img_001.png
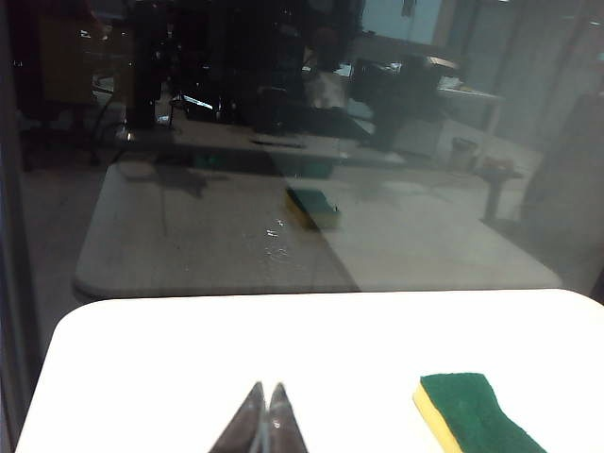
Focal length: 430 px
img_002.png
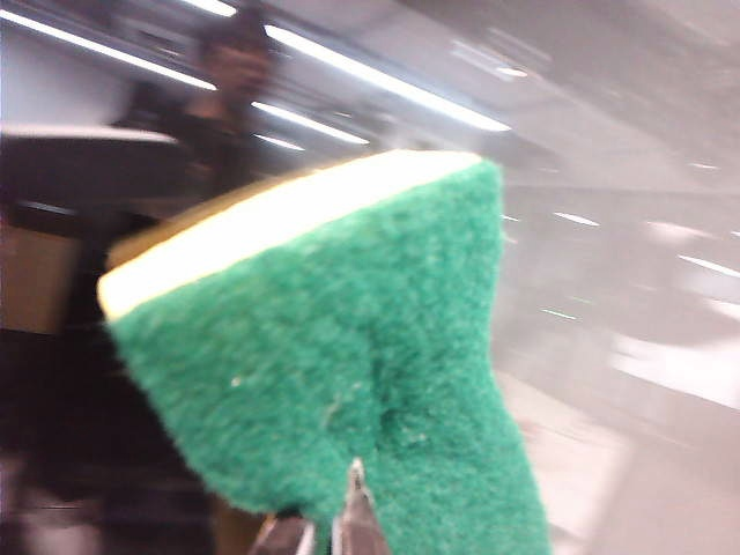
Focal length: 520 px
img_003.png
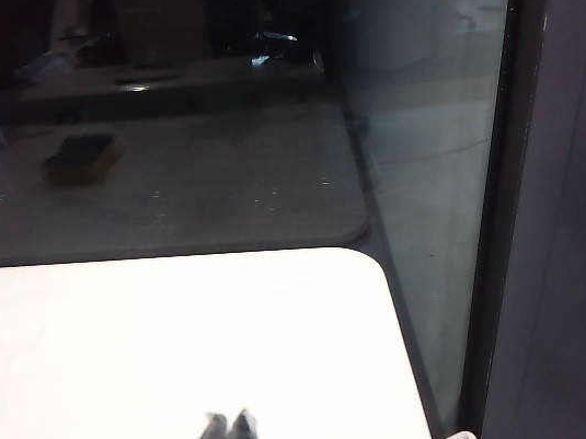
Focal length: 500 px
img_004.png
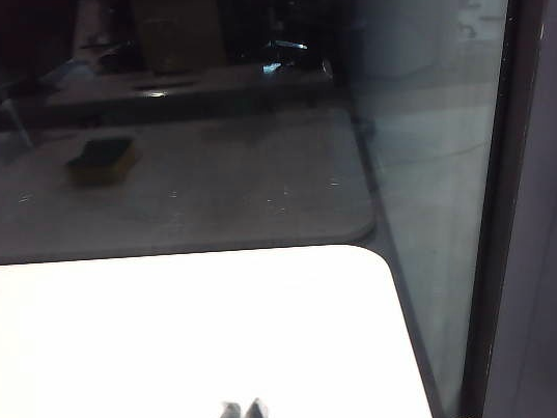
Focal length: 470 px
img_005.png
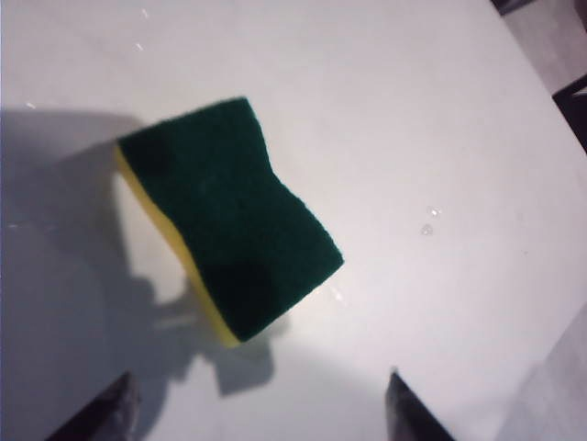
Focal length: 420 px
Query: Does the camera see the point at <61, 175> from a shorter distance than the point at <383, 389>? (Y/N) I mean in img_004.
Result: N.
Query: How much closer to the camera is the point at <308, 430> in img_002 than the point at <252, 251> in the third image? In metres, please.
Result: 0.400 meters.
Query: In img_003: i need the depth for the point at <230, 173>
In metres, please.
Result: ~0.450 meters.
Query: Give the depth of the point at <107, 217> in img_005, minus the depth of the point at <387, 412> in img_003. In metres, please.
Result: -0.116 meters.
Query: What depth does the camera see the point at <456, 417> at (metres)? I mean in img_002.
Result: ~0.109 meters.
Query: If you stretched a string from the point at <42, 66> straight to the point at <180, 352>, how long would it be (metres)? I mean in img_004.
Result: ~0.262 meters.
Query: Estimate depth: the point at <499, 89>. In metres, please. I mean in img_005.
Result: ~0.382 meters.
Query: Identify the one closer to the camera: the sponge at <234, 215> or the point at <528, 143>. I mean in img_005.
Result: The sponge at <234, 215>.
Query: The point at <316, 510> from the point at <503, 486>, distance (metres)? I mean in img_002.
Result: ~0.045 meters.
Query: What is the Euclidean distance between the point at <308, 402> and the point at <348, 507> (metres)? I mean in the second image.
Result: ~0.020 meters.
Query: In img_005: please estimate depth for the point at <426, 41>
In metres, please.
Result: ~0.349 meters.
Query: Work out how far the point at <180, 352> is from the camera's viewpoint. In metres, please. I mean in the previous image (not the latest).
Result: ~0.364 meters.
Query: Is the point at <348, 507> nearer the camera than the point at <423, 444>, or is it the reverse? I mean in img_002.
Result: The point at <348, 507>.
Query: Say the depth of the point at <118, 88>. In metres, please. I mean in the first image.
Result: ~0.366 meters.
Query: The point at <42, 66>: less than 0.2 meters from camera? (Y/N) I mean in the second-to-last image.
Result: N.
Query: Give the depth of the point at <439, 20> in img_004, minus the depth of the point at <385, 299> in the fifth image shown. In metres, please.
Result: 0.127 meters.
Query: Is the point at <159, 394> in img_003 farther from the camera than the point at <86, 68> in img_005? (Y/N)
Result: Y.
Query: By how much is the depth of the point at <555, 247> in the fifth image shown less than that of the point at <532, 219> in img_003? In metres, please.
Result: 0.068 meters.
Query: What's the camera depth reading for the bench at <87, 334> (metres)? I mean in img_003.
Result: ~0.394 meters.
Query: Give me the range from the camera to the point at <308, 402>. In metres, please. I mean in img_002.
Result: ~0.096 meters.
